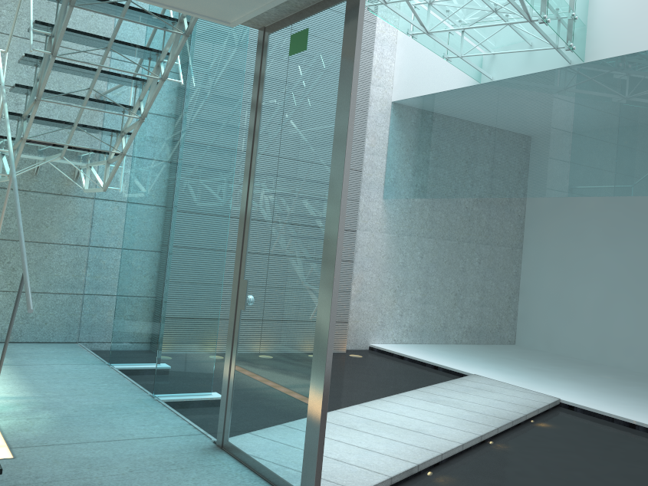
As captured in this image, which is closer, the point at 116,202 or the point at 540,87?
the point at 116,202

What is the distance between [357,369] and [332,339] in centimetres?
357

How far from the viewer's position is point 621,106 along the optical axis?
5.08 metres

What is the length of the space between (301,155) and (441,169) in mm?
3989

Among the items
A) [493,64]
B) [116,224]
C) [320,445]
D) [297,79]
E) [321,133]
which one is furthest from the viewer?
[493,64]

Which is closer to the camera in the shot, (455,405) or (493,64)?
(455,405)

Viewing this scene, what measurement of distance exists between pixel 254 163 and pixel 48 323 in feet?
10.4

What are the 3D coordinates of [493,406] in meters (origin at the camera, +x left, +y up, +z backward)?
(-1.18, -1.14, -4.82)

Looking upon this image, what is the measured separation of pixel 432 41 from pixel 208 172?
259 cm

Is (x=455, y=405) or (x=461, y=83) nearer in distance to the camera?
(x=455, y=405)

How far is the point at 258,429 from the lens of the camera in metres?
3.01

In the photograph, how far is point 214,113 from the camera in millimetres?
3727

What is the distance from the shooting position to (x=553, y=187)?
18.2ft

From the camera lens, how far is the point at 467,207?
8.10m

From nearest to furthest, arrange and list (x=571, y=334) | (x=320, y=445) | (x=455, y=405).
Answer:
(x=320, y=445) < (x=455, y=405) < (x=571, y=334)

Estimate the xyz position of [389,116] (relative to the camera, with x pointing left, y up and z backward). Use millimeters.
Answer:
(-714, 1391, -7392)

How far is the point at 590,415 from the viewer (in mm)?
5116

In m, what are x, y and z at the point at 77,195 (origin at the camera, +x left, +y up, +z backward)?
(2.06, 0.39, -5.61)

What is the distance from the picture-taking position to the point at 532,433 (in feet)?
14.5

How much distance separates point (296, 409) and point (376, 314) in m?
4.71

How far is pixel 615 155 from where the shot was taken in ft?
16.7

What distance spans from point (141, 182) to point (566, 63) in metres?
3.51

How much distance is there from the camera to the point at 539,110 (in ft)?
18.7
